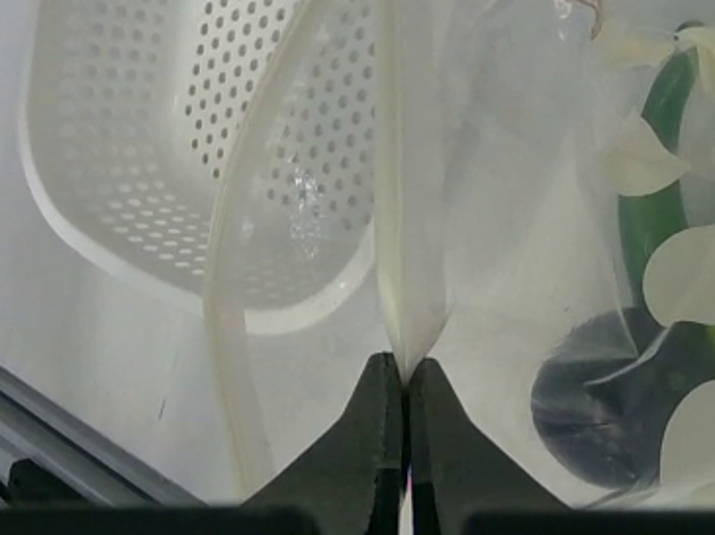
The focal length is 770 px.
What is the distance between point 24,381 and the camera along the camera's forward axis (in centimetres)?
57.3

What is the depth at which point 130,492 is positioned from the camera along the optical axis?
0.520 meters

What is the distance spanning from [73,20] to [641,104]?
0.296 metres

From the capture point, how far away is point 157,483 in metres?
0.505

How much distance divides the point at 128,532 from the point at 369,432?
0.228ft

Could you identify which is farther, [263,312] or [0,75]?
[0,75]

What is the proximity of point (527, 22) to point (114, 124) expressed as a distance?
247mm

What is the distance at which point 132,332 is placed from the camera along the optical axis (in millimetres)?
506

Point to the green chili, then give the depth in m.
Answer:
(655, 230), 0.290 m

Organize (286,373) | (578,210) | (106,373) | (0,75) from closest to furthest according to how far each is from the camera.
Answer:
(578,210)
(286,373)
(106,373)
(0,75)

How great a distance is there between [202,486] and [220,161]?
0.655ft

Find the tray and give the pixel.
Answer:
[151, 214]

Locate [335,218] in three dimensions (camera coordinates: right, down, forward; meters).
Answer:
(-0.010, -0.025, 0.395)

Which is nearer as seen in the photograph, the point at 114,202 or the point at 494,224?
the point at 494,224

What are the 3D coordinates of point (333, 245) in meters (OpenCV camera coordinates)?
(-0.011, -0.011, 0.387)

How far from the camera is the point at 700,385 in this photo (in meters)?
0.261

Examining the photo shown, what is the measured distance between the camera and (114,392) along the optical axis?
1.704ft

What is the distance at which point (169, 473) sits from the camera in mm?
495

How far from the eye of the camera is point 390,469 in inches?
3.57
